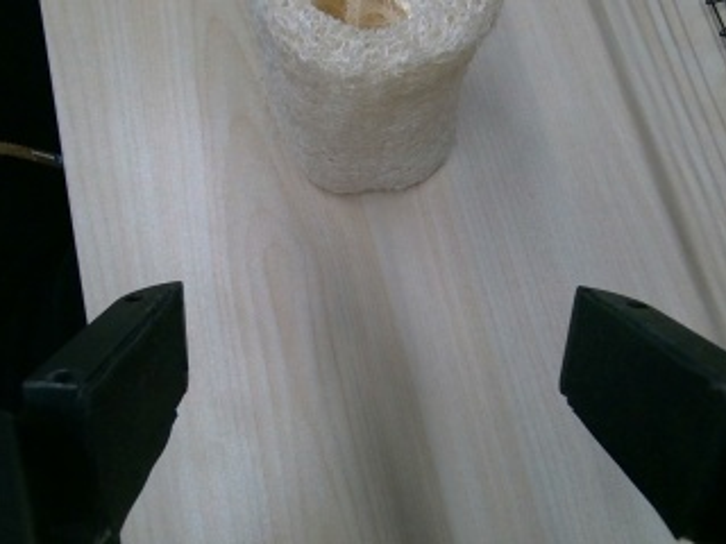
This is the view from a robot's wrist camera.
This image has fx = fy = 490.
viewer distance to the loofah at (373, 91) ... 110 mm
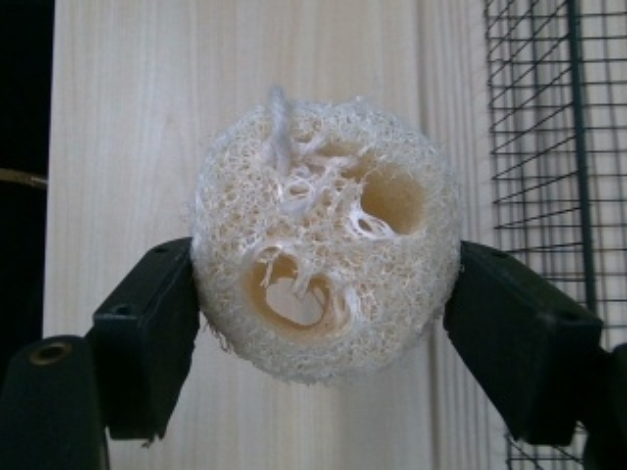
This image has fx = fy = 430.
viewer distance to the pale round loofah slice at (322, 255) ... 83 mm
